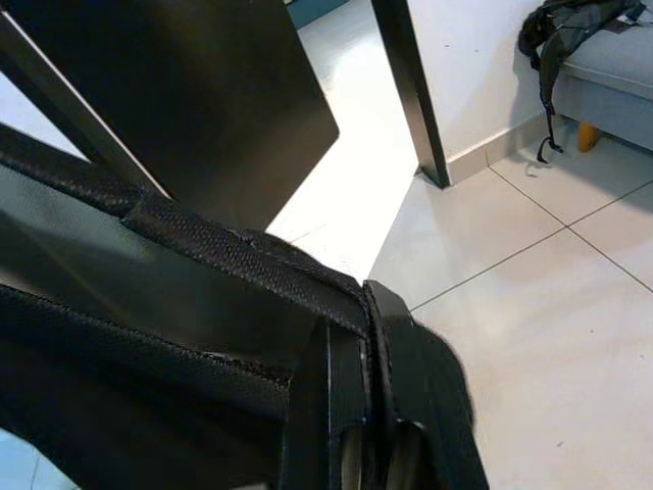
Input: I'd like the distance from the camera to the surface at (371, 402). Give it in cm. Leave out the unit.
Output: 6.8
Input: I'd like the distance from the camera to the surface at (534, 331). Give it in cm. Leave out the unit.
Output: 89.2
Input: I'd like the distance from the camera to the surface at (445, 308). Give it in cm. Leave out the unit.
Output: 100.6
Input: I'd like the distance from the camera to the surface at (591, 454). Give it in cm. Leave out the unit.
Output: 74.8
